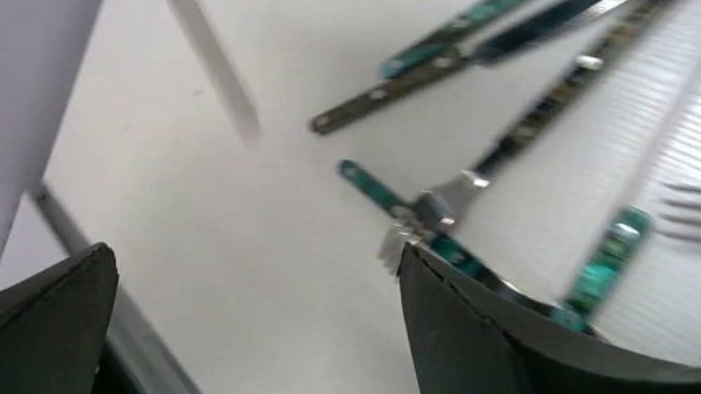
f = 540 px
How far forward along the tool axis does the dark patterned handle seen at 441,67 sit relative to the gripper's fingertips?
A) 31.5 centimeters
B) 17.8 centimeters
B
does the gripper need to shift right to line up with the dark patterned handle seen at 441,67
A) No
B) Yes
B
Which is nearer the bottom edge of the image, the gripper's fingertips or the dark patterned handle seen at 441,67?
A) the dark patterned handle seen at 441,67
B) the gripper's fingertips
B
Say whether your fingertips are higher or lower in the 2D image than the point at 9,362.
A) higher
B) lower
A
